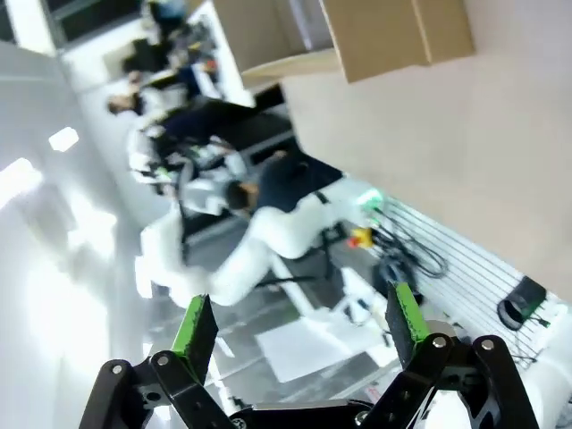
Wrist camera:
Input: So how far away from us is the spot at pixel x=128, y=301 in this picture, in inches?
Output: about 146.8 inches
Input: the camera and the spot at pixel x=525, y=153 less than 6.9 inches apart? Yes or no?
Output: no
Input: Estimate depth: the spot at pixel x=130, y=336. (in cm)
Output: about 324.4 centimeters
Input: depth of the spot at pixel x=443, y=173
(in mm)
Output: about 528 millimeters
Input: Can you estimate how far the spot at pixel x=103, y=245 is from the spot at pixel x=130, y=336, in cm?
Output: about 128.6 centimeters
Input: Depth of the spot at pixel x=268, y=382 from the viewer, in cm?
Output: about 324.7 centimeters
